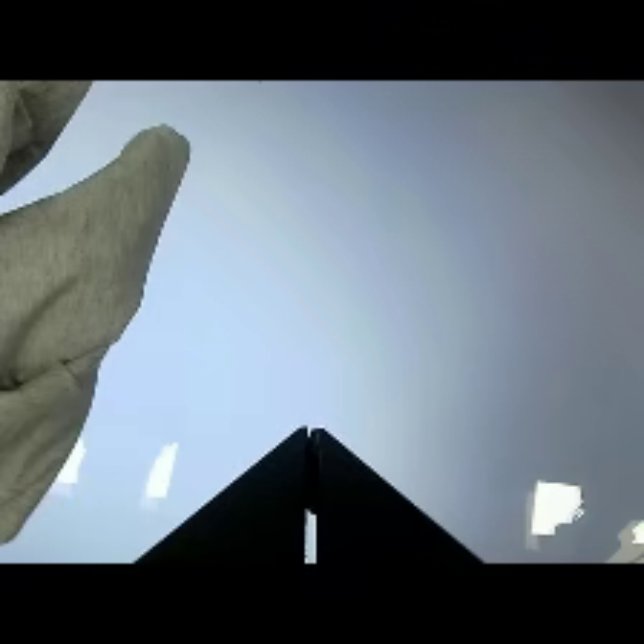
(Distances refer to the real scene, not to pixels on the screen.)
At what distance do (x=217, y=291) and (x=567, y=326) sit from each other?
0.245 metres

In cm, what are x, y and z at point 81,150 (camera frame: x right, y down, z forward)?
(-13.3, -11.2, 42.0)

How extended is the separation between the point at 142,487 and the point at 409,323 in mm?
201

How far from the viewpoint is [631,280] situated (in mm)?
502

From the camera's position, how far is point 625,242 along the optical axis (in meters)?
0.505

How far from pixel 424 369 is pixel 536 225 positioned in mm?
135

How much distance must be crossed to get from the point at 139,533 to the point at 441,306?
242mm

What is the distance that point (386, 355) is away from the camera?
456 millimetres

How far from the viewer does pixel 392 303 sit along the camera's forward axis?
0.460 meters

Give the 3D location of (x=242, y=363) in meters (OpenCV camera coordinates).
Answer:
(-0.036, 0.019, 0.436)

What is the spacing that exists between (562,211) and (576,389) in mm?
128

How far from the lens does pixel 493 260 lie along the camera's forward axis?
47.7 centimetres

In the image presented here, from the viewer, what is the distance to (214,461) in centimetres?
43.0

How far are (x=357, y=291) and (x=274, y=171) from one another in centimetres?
9.6

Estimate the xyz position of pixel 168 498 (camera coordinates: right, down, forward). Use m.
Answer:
(-0.081, 0.101, 0.422)

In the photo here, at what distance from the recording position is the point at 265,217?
0.445 metres

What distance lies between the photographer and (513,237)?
0.484m

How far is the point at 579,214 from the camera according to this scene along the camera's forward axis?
49.8 cm
